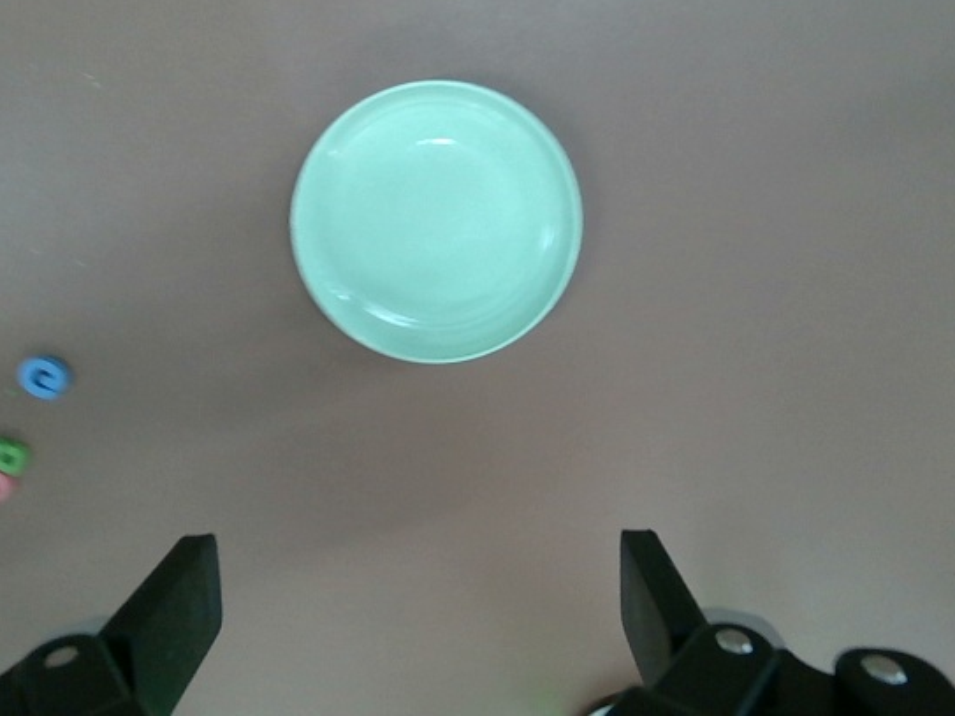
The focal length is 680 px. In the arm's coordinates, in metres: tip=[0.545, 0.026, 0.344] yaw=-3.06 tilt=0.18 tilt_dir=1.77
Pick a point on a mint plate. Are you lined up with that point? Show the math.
Mint plate: at (437, 220)
Spot straight below the gripper: (434, 239)
Offset right in the picture ≈ 0.002 m
Offset up in the picture ≈ 0.014 m
Picture right, in the arm's axes = (cos(yaw), sin(yaw)) = (cos(-3.06), sin(-3.06)) = (-0.997, -0.082)
Picture up, in the arm's axes = (-sin(yaw), cos(yaw)) = (0.082, -0.997)
Move = offset right × picture right + offset up × picture up = 0.002 × (-0.997, -0.082) + 0.014 × (0.082, -0.997) = (-0.001, -0.014) m
New position = tip + move = (0.545, 0.026) + (-0.001, -0.014) = (0.544, 0.012) m
Distance to move = √((-0.001)² + (-0.014)²) = 0.014 m
Lined up (within 0.02 m)? 0.014 < 0.02, so yes
